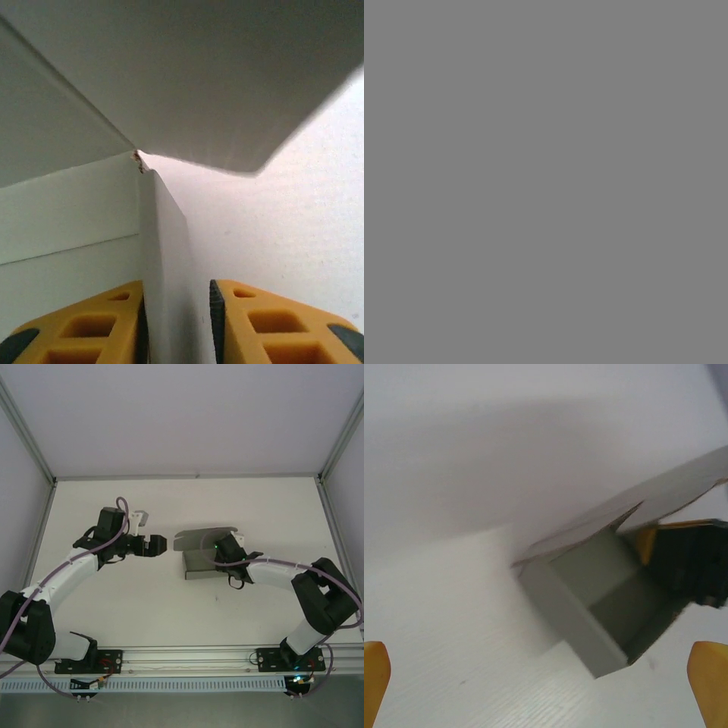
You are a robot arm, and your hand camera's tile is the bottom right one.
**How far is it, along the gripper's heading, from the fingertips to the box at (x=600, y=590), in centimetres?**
~16.8 centimeters

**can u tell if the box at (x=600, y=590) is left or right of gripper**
right

